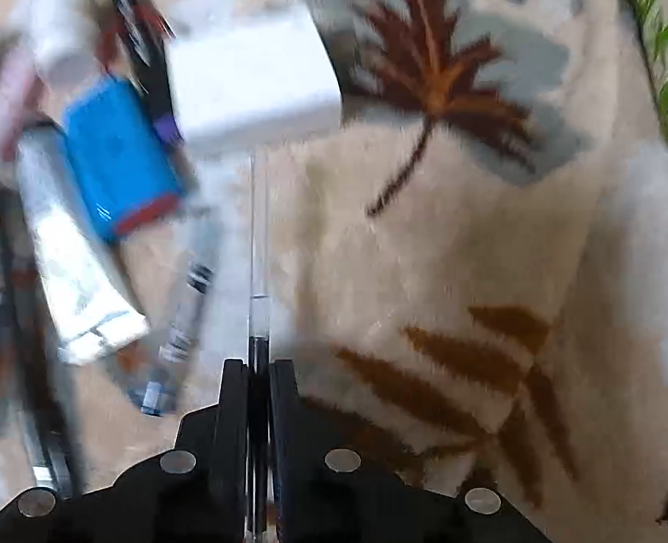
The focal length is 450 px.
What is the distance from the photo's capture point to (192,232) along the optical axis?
0.508ft

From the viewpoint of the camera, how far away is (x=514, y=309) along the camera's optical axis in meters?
0.133

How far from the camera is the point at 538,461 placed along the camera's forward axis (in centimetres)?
12.5

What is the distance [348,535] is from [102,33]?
0.219 metres

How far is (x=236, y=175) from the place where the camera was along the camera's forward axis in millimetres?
159

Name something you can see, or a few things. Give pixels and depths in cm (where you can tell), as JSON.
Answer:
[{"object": "white charger block", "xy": [252, 88], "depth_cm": 14.1}, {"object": "silver tube", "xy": [75, 264], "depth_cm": 14.6}, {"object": "blue battery pack", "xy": [119, 154], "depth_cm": 15.0}, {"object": "thin clear pen refill", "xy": [257, 257]}]

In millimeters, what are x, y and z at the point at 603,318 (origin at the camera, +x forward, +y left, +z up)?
(135, -93, -16)

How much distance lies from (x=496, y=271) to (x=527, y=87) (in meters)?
0.079

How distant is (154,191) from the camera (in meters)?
0.146

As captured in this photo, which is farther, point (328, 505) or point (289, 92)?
point (289, 92)

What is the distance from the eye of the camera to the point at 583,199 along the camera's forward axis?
135mm

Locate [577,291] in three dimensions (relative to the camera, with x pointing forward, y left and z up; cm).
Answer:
(13.9, -8.3, -0.7)

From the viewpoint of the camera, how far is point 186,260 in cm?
15.2

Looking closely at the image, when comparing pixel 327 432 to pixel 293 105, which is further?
pixel 293 105

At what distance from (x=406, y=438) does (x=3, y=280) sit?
0.162m

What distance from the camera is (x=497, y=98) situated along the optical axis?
16.1cm

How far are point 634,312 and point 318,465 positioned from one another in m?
0.125

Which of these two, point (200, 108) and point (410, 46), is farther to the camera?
point (410, 46)
